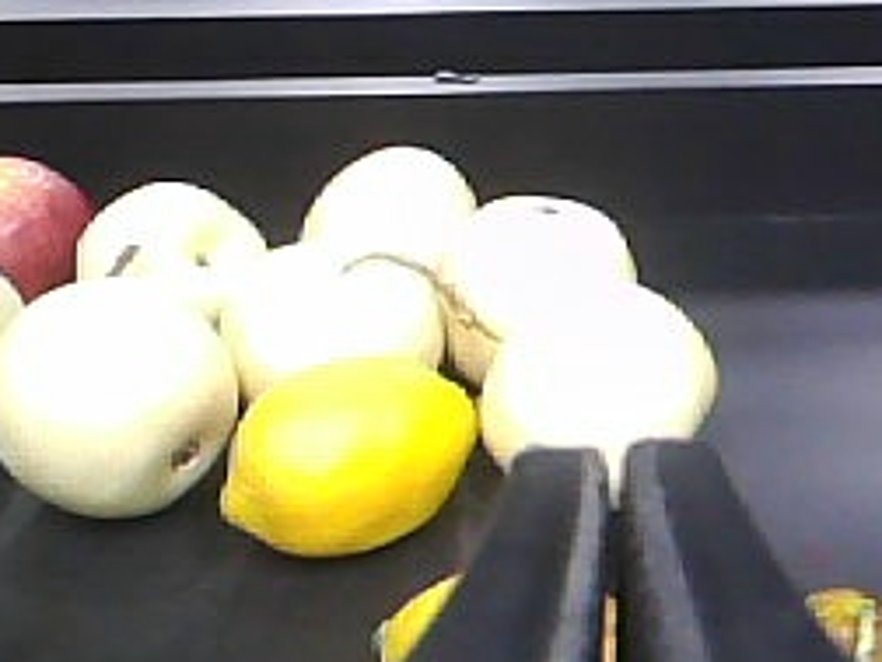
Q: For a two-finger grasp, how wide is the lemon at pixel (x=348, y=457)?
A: 80mm
